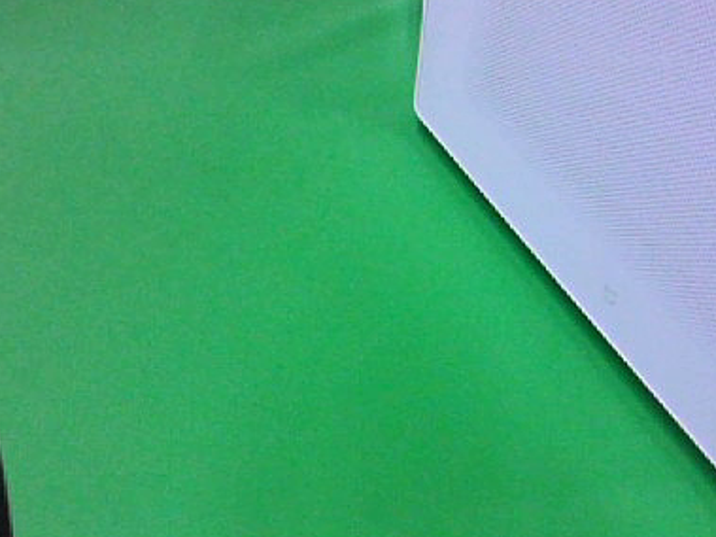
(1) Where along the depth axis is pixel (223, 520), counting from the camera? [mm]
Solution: Around 385 mm.
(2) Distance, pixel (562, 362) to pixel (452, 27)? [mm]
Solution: Looks like 177 mm.
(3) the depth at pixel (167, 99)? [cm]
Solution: I'd say 55.8 cm.
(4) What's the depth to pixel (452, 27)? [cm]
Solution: 47.2 cm, roughly.
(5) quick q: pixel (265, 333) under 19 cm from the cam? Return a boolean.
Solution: False
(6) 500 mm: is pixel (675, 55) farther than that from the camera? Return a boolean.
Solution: False
